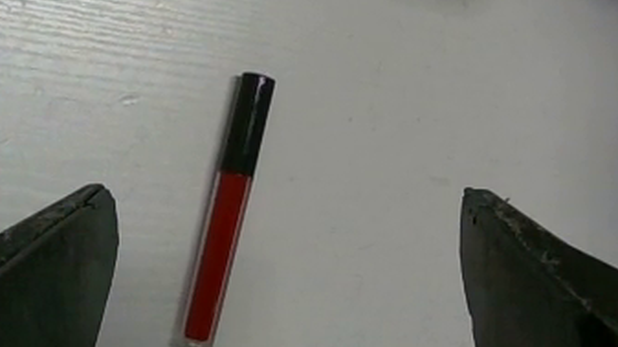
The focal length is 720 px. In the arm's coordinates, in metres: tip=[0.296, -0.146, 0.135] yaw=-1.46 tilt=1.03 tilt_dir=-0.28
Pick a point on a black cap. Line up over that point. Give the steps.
Black cap: at (253, 98)
Where the gripper would land: (111, 179)
Error right in the image: about 0.050 m
Error up in the image: about 0.030 m
Image right, in the arm's axes = (cos(yaw), sin(yaw)) = (cos(-1.46), sin(-1.46)) = (0.111, -0.994)
Image up, in the arm's axes = (-sin(yaw), cos(yaw)) = (0.994, 0.111)
Move = error right * image right + error up * image up = 0.050 * (0.111, -0.994) + 0.030 * (0.994, 0.111) = (0.035, -0.046) m
Target = tip + move = (0.296, -0.146) + (0.035, -0.046) = (0.331, -0.192) m
Length of the move = sqrt(0.035^2 + (-0.046)^2) = 0.058 m
Lined up before moving (within 0.02 m)? 0.058 >= 0.02, so no
